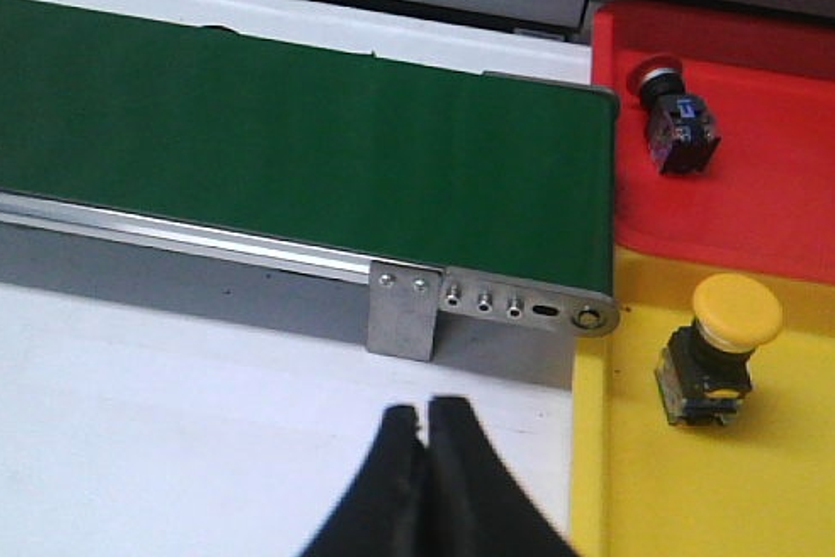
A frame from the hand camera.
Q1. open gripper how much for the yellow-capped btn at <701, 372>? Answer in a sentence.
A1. It measures about 3.7 cm.

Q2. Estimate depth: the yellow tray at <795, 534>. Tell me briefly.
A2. Looks like 37.1 cm.

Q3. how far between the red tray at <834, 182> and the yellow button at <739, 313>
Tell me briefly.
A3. Around 22.7 cm.

